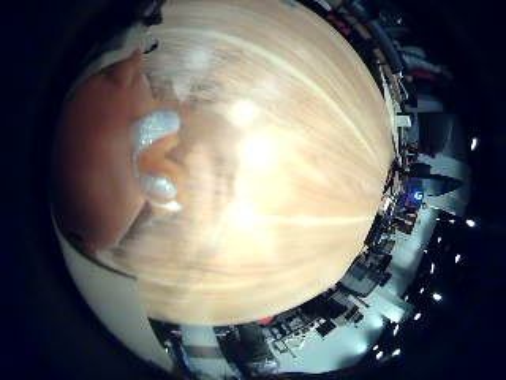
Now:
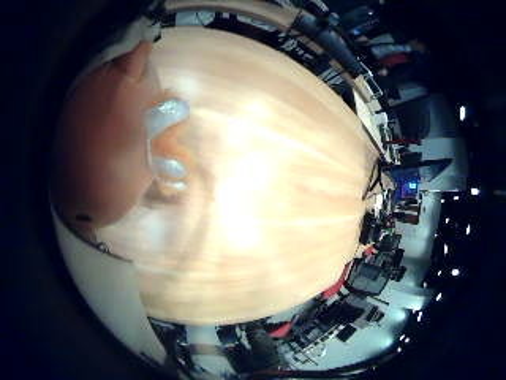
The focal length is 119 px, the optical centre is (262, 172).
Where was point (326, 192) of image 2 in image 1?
[363, 188]
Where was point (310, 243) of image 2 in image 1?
[337, 244]
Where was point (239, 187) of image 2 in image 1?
[285, 167]
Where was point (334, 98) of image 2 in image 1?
[375, 86]
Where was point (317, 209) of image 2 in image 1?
[353, 207]
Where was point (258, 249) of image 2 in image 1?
[289, 255]
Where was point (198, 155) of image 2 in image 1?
[224, 101]
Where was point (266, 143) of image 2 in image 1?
[323, 109]
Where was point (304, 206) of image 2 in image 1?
[345, 202]
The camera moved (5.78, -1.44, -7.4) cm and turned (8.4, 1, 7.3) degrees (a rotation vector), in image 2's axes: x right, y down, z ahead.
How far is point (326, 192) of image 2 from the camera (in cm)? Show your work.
In image 1: (363, 188)
Lens distortion: too large to triangulate
Depth ≈ 28.2 cm
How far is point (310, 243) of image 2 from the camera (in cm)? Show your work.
In image 1: (337, 244)
Lens distortion: too large to triangulate
Depth ≈ 25.8 cm
